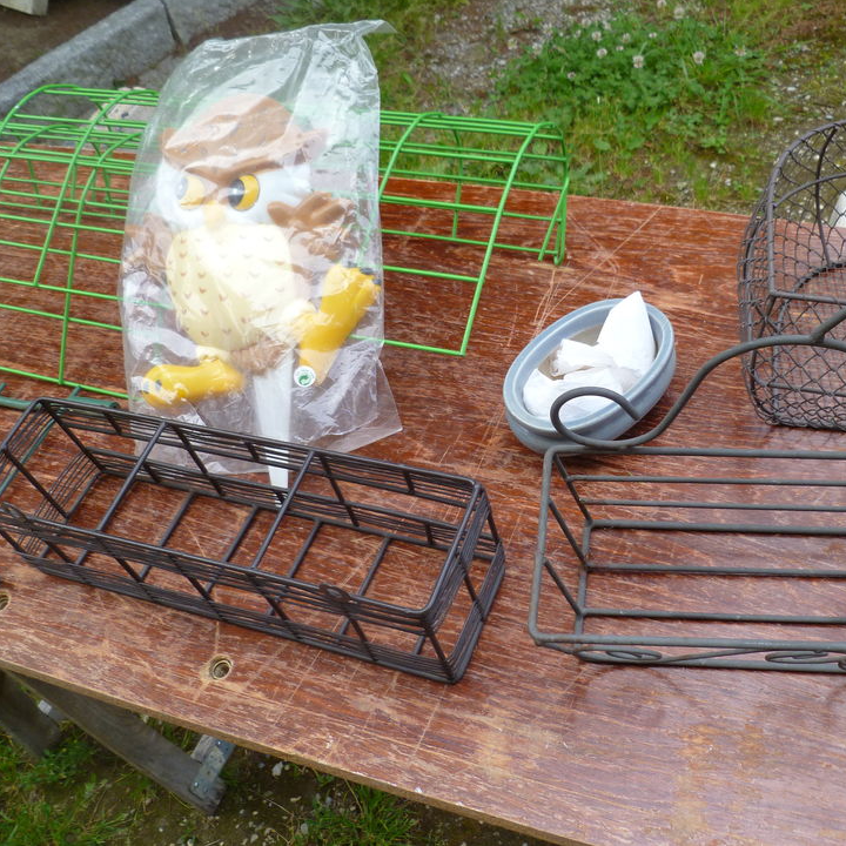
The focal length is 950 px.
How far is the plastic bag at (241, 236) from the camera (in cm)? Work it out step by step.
Opposite edges: (258, 35), (269, 440)
Actual size ≈ 33.2 cm
Size in pixels = √((269 − 258)² + (440 − 35)²) = 405 px
Depth = focal length × actual size / size in pixels = 950 × 33.2 / 405 = 77.9 cm
